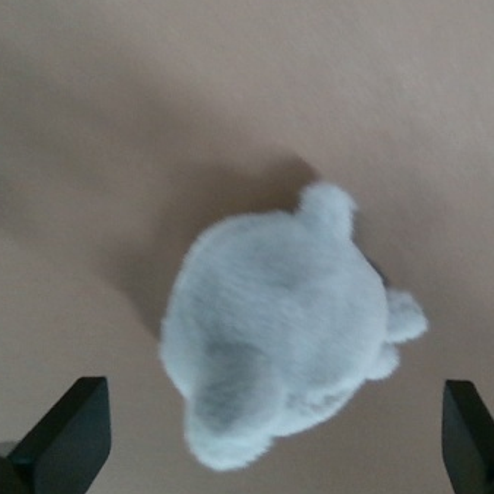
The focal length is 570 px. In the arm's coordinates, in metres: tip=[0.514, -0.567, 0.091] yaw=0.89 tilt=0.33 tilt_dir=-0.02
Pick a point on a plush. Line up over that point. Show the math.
Plush: pixel (282, 319)
Going straight down, the gripper lands at: (261, 344)
Error right in the picture ≈ 0.009 m
Error up in the picture ≈ 0.007 m
Picture right, in the arm's axes = (cos(yaw), sin(yaw)) = (cos(0.89), sin(0.89)) = (0.629, 0.777)
Picture up, in the arm's axes = (-sin(yaw), cos(yaw)) = (-0.777, 0.629)
Move = error right × picture right + error up × picture up = 0.009 × (0.629, 0.777) + 0.007 × (-0.777, 0.629) = (0.000, 0.011) m
Target = tip + move = (0.514, -0.567) + (0.000, 0.011) = (0.514, -0.556) m
Distance to move = √(0.000² + 0.011²) = 0.011 m
Already lined up (within 0.02 m)? 0.011 < 0.02, so yes
